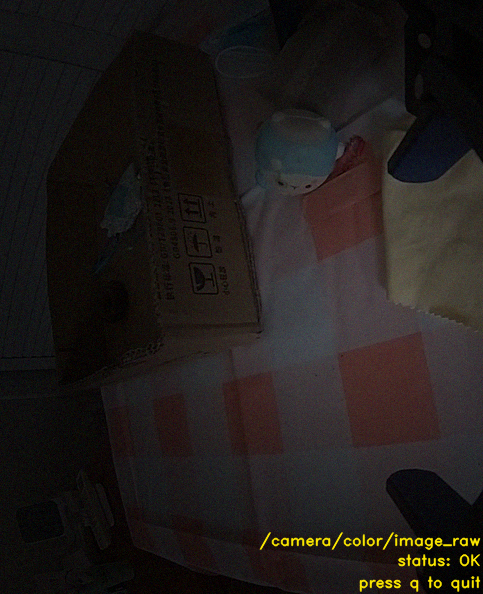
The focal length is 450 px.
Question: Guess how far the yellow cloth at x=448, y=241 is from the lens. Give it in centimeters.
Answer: About 20.0 centimetres.

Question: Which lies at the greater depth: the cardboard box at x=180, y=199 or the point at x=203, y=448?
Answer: The point at x=203, y=448.

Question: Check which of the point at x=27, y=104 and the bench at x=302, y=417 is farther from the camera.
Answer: The point at x=27, y=104.

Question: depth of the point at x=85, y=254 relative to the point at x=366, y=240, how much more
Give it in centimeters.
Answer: About 25.4 centimetres.

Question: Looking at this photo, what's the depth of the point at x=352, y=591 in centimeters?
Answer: About 23.2 centimetres.

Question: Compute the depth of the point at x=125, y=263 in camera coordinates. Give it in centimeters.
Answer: About 43.8 centimetres.

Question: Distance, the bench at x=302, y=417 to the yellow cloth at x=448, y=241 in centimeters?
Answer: About 13.9 centimetres.

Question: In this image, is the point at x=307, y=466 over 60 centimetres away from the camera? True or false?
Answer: False.

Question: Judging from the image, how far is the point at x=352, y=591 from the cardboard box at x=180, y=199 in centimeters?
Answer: About 27.1 centimetres.

